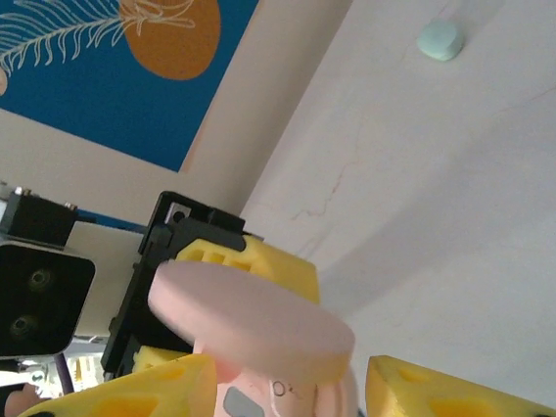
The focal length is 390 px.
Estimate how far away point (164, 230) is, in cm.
16.8
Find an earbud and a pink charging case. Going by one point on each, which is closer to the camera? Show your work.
Earbud: pixel (293, 401), depth ≈ 10.2 cm
Pink charging case: pixel (271, 340), depth ≈ 8.0 cm
Comparison: 8.0 < 10.2
Answer: pink charging case
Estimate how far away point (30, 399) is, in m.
1.234
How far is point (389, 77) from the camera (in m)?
0.553
